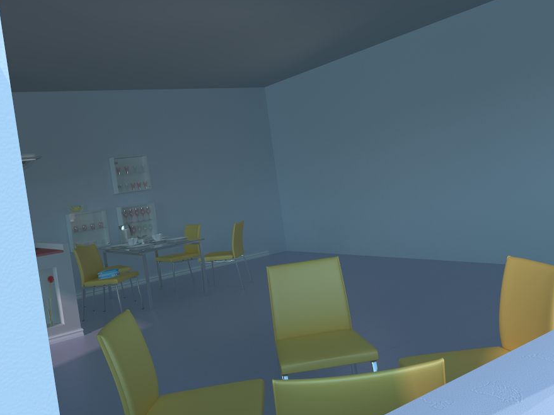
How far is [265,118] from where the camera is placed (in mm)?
8391

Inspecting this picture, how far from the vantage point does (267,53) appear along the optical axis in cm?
618

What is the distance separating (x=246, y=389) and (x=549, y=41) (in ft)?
14.3

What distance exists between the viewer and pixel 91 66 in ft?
18.5

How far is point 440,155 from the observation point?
586 cm

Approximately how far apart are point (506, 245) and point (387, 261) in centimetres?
140

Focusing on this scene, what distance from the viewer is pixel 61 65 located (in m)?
5.42

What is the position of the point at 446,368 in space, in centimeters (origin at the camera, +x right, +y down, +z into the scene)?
(58, 55, 193)

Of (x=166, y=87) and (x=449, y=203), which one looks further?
(x=166, y=87)

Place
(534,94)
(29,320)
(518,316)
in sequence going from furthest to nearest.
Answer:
(534,94)
(518,316)
(29,320)

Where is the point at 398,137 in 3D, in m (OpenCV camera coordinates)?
(1.36, -0.79, 6.32)

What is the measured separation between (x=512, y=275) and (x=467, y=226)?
3.82 meters

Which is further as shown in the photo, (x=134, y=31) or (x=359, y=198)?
(x=359, y=198)

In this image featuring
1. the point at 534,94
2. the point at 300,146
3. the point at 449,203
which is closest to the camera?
the point at 534,94

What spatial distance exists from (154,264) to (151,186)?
102 cm

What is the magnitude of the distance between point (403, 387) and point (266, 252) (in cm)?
719

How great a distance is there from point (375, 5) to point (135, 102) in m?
3.54

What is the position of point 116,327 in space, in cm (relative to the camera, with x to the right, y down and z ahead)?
(-54, 40, 186)

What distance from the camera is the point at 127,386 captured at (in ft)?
5.60

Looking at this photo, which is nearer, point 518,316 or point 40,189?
point 518,316

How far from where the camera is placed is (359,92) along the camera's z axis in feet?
22.3

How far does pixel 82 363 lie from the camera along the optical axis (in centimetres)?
391

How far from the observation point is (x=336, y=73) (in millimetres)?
7118
